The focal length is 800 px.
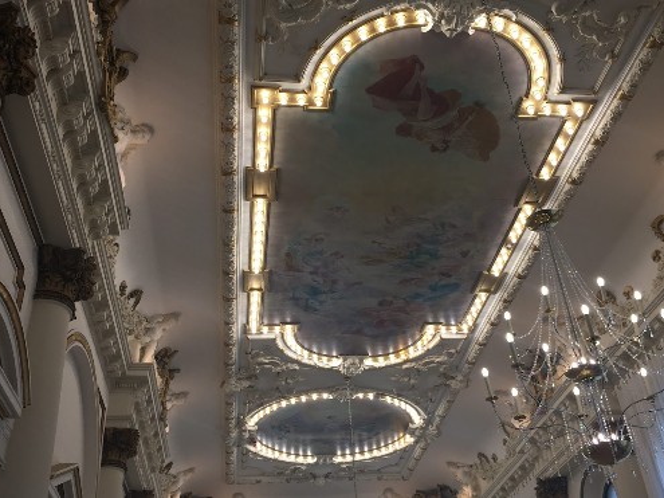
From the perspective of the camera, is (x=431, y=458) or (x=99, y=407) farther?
(x=431, y=458)

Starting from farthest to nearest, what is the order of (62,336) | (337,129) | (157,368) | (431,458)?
(431,458) → (157,368) → (337,129) → (62,336)

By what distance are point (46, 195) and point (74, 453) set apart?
10.4ft

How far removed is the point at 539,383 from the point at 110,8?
9396 mm

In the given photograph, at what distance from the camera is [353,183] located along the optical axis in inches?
367

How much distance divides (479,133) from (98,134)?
13.6 ft

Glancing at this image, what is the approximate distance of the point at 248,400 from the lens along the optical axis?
14504 millimetres

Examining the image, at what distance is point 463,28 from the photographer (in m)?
7.44

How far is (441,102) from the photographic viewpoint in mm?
8282

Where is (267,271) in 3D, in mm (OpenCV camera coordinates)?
(-878, 312, 10929)

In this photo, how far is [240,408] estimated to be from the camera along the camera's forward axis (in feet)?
48.7

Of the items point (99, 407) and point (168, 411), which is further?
point (168, 411)

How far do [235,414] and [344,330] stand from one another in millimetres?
3443

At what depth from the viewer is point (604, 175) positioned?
9.31 m

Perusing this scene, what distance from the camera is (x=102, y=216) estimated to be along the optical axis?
7.15m

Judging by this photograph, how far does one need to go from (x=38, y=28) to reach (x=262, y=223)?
4.82 metres

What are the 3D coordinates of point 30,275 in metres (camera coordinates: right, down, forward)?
(-2.50, 0.22, 6.70)

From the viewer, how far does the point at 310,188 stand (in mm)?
9387

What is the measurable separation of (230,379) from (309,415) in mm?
2811

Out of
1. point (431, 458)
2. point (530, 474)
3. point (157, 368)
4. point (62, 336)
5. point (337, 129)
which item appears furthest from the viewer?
point (431, 458)

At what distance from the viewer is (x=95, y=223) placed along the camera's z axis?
7182 mm

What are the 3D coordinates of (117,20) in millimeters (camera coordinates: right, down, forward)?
(-1857, -1974, 6968)

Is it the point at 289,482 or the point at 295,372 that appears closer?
the point at 295,372
